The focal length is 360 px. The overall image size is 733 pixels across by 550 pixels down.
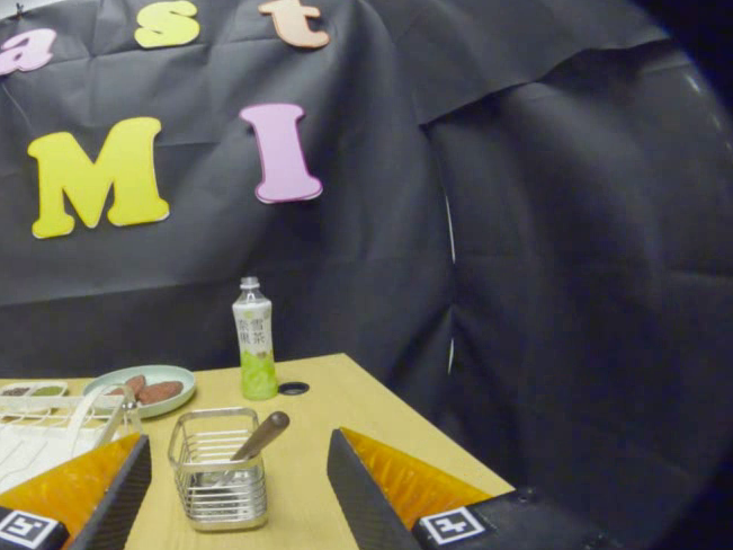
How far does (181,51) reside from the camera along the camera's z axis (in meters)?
0.70

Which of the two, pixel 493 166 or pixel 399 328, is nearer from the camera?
pixel 493 166

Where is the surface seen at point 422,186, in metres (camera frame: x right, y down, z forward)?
(0.167, -0.270, 0.962)

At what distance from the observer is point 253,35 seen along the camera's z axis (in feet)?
2.55

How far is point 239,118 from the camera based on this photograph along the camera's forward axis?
2.521 ft

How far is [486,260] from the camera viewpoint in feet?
2.86

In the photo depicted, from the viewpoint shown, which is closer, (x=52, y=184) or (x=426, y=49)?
(x=52, y=184)

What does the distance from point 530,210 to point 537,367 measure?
37.9 centimetres

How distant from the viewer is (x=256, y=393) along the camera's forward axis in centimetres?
49.5

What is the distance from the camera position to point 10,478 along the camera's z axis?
6.60 inches

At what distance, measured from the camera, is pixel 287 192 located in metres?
0.82

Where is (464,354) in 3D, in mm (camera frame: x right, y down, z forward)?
(285, 239, 964)

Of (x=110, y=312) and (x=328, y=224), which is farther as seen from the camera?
(x=328, y=224)

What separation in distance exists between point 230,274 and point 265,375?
0.35 meters

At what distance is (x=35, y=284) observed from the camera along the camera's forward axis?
0.56m

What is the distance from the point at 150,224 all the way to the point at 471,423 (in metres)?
1.01

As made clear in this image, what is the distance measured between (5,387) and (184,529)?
622 millimetres
